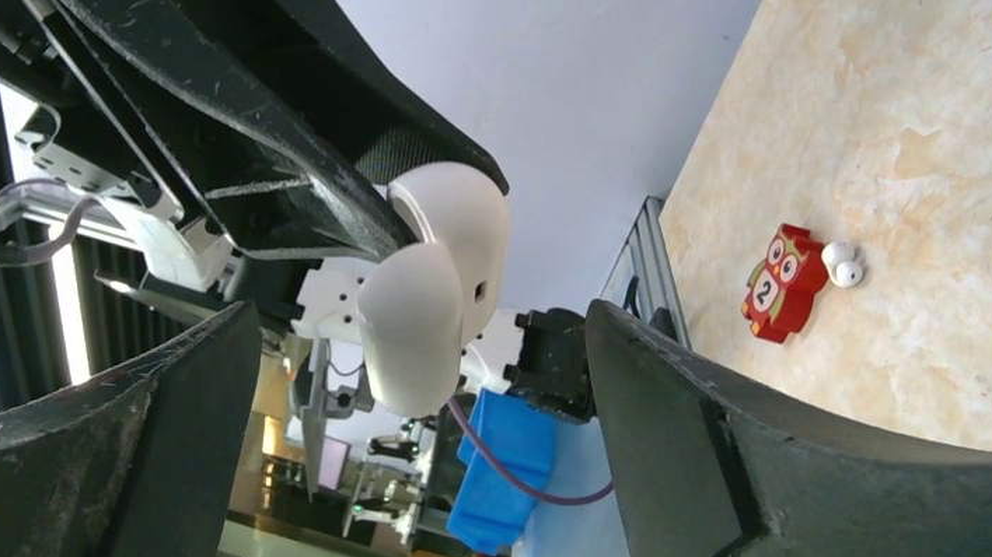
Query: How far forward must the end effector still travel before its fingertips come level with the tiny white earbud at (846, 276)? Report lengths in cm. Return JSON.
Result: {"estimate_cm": 11.7}
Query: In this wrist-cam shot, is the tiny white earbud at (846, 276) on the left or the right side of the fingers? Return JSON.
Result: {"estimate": "right"}
